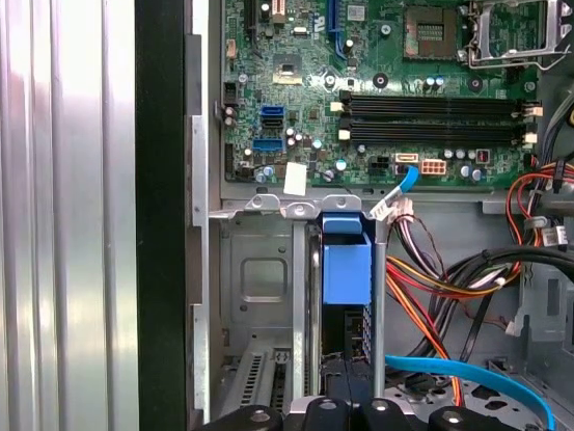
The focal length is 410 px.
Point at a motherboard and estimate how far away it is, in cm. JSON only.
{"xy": [352, 84], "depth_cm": 31.3}
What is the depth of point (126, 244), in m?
0.33
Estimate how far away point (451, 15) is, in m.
0.31
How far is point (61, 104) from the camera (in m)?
0.32
